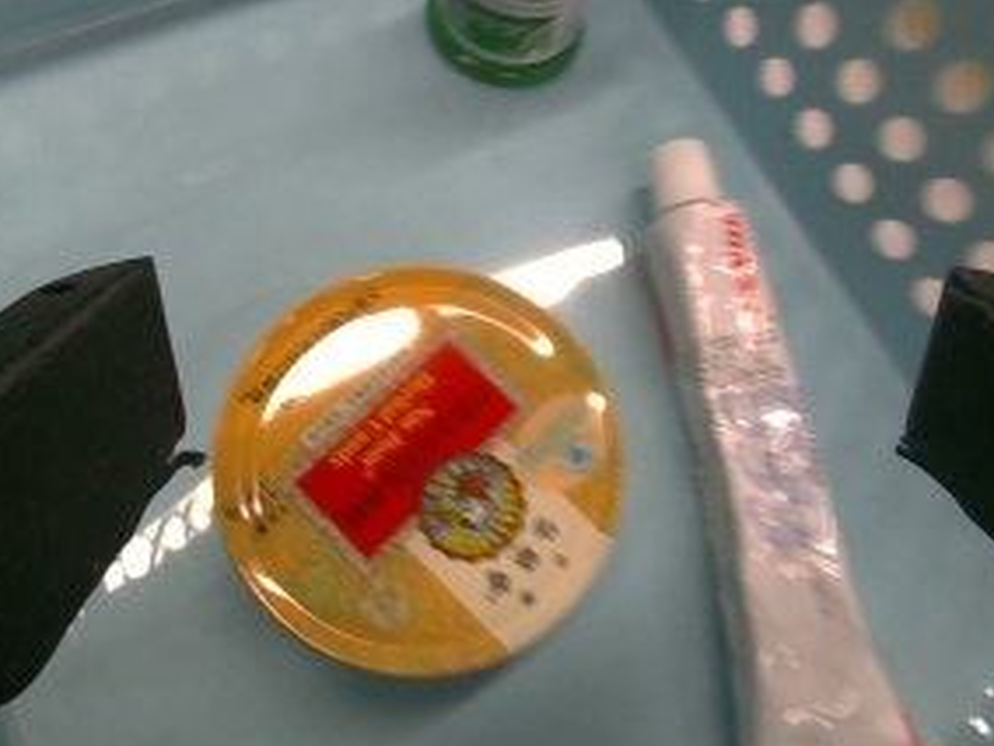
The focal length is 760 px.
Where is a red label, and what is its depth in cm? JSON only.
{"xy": [421, 467], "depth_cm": 12.8}
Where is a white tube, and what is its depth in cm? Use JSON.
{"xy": [757, 502], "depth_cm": 14.1}
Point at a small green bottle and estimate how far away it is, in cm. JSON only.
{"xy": [516, 1], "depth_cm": 16.1}
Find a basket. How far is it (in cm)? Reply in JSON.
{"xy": [190, 134], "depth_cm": 17.0}
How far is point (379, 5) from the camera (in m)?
0.187
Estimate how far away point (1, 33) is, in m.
0.168
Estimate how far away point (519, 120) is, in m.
0.181
